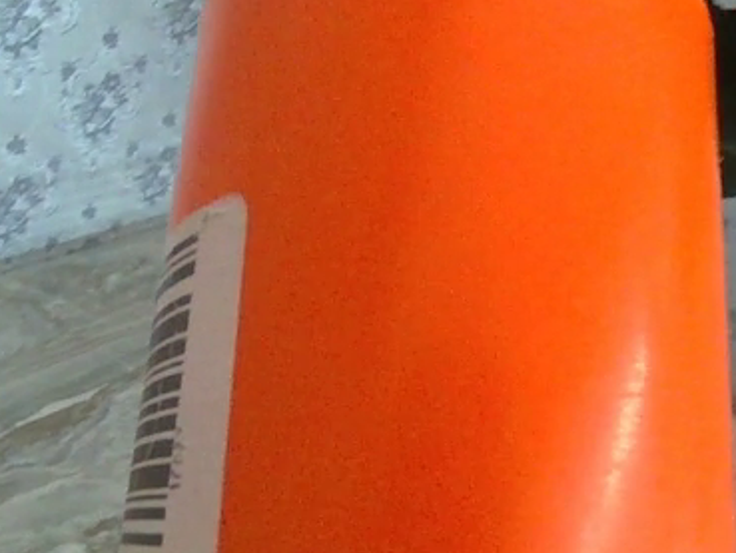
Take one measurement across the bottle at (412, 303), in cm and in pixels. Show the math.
Physical span ~ 4.6 cm
Edges: (158, 303), (723, 303)
Span in the image = 723 - 158 = 565 px
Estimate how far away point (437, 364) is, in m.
0.052
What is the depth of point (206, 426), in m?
0.056
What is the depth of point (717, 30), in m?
0.186
